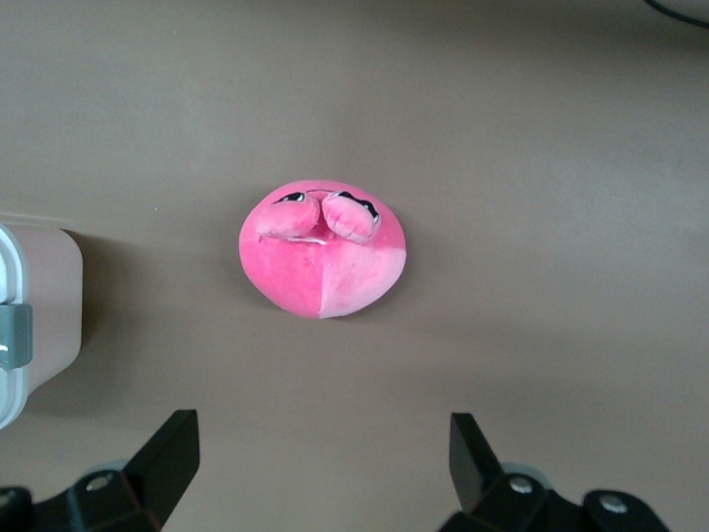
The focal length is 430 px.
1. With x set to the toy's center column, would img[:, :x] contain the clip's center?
yes
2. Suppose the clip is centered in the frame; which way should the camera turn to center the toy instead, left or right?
right
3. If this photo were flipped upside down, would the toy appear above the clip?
no
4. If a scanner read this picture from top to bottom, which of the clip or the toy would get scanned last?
the clip
